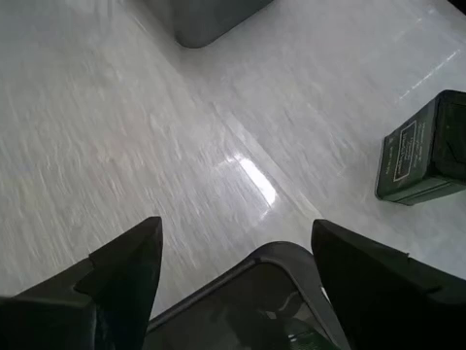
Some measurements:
Question: Do I correct left or right to get aligned with the black tin at (433, 146)?
Answer: right

Question: At what distance from the camera does the black tin at (433, 146) appear? Report lengths in centimeters.
Answer: approx. 19.2 cm

Question: Gripper-frame vertical error to the black tin at (433, 146)? Report lengths in centimeters.
Answer: up 0.5 cm

